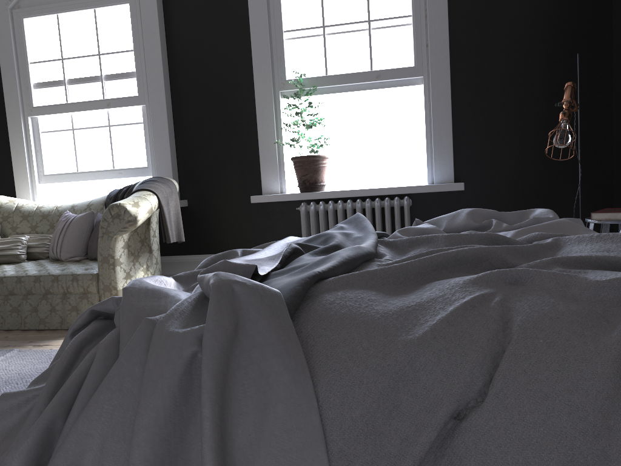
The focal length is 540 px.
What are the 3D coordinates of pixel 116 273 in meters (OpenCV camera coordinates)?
(-1.46, 0.22, 4.04)

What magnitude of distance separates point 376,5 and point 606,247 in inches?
156

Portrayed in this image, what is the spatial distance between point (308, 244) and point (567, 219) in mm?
1024

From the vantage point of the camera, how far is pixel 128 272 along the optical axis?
13.7 ft

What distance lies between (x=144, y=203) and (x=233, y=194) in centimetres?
153

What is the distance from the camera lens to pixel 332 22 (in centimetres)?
506

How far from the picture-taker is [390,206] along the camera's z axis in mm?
4949

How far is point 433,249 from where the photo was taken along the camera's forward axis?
6.80 ft

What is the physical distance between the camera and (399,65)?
4985mm

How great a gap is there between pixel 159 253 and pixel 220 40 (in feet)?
7.36

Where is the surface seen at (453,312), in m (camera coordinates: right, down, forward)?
(0.33, 0.16, 1.26)

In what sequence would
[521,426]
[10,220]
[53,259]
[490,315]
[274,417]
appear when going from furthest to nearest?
[10,220] → [53,259] → [490,315] → [274,417] → [521,426]

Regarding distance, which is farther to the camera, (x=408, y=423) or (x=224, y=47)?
(x=224, y=47)

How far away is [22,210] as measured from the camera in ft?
17.3

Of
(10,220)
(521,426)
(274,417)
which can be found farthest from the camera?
(10,220)

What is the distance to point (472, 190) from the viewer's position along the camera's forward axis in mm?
5072

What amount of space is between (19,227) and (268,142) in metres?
2.56

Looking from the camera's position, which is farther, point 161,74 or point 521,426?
point 161,74

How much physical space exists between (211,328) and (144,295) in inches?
13.4

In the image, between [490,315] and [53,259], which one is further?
[53,259]

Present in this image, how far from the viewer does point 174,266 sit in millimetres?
5718

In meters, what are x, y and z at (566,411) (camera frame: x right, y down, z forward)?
(0.51, 0.33, 1.07)

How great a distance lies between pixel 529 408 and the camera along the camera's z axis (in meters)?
1.08
